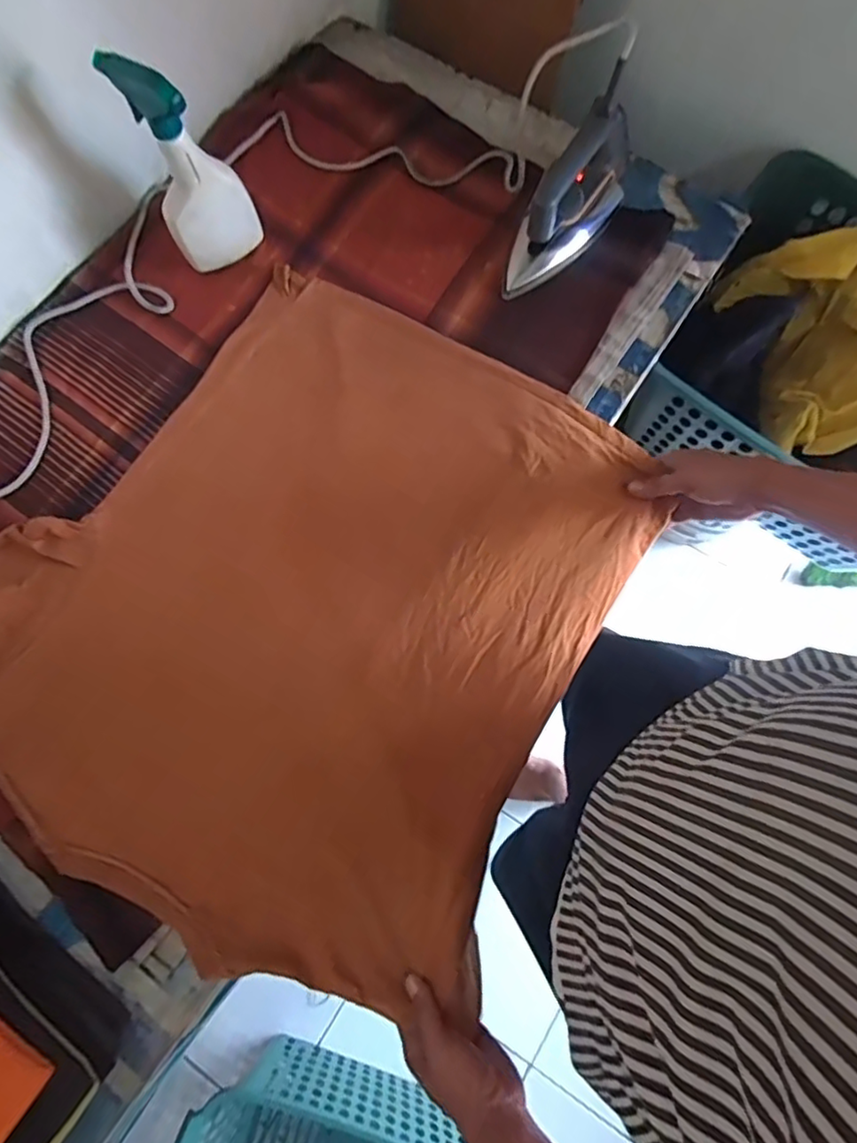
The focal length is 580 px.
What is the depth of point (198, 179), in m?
0.605
